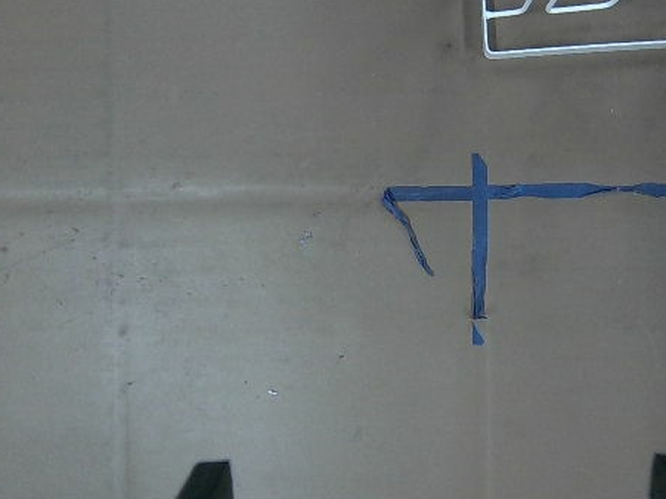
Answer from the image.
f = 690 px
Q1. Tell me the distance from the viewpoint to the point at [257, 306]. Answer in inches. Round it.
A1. approx. 19 inches

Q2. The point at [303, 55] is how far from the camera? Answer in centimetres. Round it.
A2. approx. 46 centimetres

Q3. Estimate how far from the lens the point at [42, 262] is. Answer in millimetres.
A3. approx. 492 millimetres

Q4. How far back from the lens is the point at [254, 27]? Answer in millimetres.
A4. approx. 467 millimetres

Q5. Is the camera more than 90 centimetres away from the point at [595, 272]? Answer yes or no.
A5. no

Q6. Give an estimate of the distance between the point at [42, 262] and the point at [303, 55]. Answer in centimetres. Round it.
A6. approx. 23 centimetres

